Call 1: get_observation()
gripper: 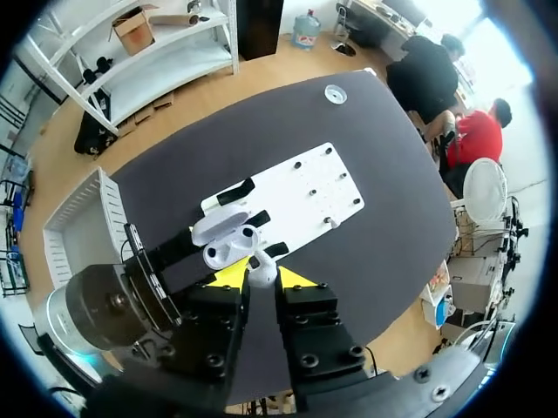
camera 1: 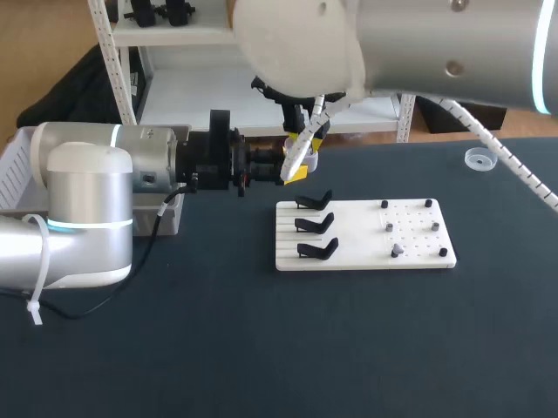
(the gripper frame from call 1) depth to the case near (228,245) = 14.1 centimeters
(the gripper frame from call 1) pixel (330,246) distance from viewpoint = 34.1 centimeters
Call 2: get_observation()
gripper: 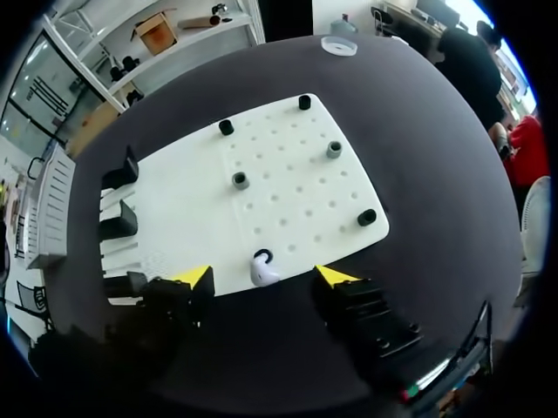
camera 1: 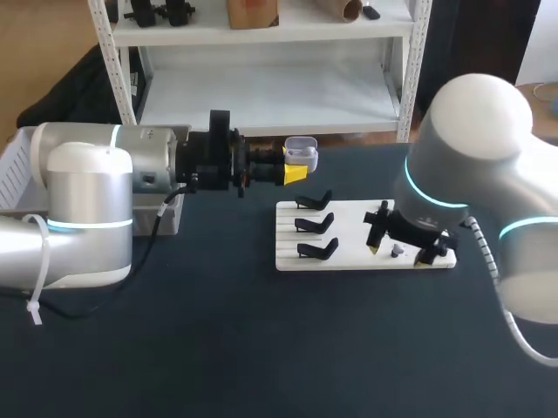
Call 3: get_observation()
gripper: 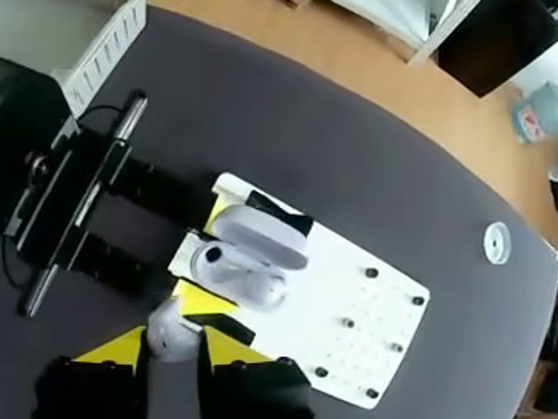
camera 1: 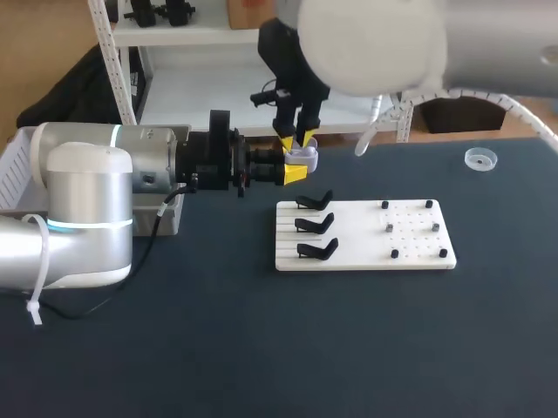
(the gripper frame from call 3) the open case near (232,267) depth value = 15.5 centimeters
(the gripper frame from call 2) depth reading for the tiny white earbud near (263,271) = 9.8 centimeters
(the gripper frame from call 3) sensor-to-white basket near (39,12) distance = 33.6 centimeters
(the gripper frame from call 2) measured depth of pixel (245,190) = 14.8 centimeters
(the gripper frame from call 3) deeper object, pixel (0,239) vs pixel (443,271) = pixel (443,271)
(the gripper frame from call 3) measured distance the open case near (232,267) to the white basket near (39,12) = 47.9 centimeters
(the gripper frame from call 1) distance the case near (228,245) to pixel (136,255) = 9.2 centimeters
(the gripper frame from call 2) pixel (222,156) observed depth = 16.1 centimeters
